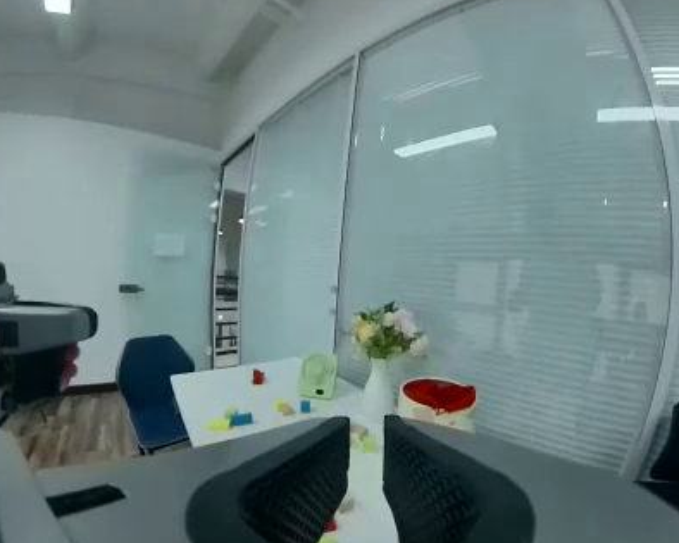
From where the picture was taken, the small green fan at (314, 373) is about 889 mm away.
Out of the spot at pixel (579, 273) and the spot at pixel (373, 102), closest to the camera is the spot at pixel (579, 273).
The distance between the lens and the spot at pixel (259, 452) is 65 mm.
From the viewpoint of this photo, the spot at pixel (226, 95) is 2495 mm away.
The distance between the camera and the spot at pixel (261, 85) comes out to 1969 mm.
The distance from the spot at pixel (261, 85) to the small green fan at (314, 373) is 2308 mm.
